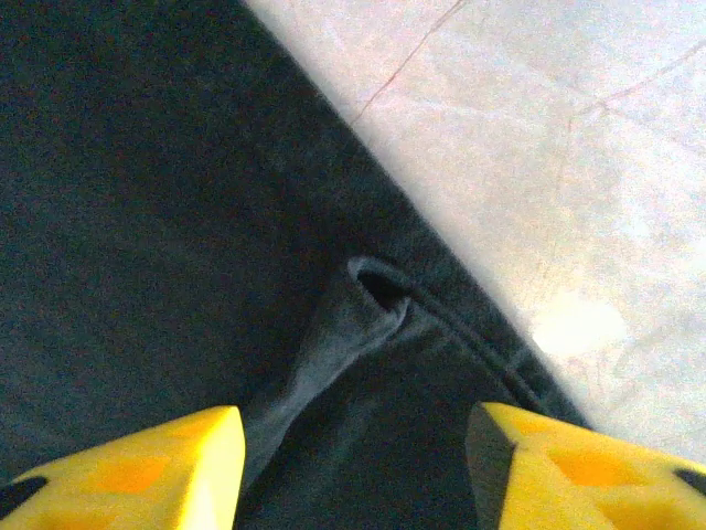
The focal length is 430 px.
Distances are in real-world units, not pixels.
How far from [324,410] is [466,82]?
9.7 centimetres

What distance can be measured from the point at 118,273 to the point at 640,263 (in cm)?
15.3

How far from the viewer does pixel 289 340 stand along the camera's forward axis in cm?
13.5

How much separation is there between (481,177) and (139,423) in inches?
6.79

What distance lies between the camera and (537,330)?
0.11 m

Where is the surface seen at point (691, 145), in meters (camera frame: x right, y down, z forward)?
(0.067, -0.024, 0.084)

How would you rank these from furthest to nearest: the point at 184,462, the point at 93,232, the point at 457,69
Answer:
the point at 93,232
the point at 457,69
the point at 184,462

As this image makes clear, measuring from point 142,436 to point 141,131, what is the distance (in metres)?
0.08

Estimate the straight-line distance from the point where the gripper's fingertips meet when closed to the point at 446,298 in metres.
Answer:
0.04

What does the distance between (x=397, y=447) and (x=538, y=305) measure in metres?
0.06

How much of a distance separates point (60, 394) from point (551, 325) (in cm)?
20.7

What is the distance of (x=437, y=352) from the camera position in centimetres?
11.5

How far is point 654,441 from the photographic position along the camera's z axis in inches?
4.56

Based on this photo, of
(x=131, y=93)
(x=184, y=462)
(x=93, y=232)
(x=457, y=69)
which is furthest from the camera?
(x=93, y=232)

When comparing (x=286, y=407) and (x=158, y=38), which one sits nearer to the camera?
(x=158, y=38)

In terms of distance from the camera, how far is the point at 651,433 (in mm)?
115

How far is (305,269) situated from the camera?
0.12 m

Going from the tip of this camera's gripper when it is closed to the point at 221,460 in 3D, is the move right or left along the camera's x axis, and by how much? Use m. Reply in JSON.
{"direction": "left", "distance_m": 0.026}

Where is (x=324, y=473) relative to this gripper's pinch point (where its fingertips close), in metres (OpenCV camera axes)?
(-0.009, 0.034, 0.051)

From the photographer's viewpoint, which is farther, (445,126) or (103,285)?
(103,285)

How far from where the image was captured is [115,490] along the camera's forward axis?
0.07 meters

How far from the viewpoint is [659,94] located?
81 mm

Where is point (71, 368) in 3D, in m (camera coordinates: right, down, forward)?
(-0.118, 0.043, 0.183)

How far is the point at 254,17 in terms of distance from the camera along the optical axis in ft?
0.32

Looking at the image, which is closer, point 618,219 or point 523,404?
point 618,219

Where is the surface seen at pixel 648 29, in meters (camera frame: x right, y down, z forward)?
(0.054, -0.043, 0.078)

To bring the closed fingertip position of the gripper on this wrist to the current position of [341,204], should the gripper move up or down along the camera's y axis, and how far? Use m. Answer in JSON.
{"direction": "up", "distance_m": 0.051}
